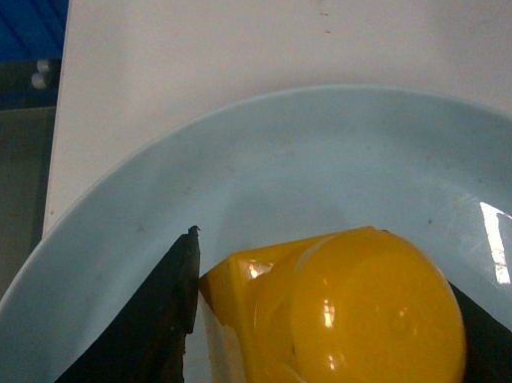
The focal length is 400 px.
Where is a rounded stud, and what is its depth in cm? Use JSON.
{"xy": [346, 312], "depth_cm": 6.0}
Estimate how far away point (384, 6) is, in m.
0.152
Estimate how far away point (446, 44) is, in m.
0.144
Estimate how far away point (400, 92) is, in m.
0.116
